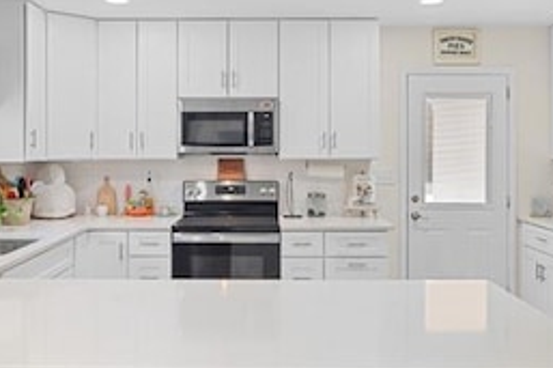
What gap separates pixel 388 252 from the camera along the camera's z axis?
6108 millimetres

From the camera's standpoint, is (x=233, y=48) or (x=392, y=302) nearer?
(x=392, y=302)

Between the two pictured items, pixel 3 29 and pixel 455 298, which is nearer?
pixel 455 298

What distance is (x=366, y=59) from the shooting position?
5596 mm

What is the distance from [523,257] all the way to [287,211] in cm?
185

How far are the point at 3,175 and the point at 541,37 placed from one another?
4187 mm

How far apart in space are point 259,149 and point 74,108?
4.34 ft

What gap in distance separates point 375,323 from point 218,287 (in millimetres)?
771

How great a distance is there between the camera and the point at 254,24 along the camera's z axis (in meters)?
5.57

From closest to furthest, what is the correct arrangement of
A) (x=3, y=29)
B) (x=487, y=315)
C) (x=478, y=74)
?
1. (x=487, y=315)
2. (x=3, y=29)
3. (x=478, y=74)

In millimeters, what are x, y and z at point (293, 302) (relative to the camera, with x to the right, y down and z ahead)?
(58, 404, 2737)

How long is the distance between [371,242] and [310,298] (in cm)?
263

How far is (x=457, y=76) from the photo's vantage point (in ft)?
20.3

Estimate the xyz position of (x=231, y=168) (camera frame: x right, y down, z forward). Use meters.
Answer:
(-0.34, -0.12, 5.99)

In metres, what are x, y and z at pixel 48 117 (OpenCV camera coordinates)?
(-1.53, -0.45, 5.25)

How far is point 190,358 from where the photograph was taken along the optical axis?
2027mm

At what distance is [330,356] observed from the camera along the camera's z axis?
2057mm

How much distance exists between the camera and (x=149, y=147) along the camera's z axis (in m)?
5.61

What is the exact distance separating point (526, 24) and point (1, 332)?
4.95 metres

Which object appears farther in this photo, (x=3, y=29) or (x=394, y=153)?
(x=394, y=153)

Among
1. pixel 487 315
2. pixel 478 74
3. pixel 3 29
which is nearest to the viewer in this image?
pixel 487 315

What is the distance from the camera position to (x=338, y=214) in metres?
6.01

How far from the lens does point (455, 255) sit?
20.4 ft
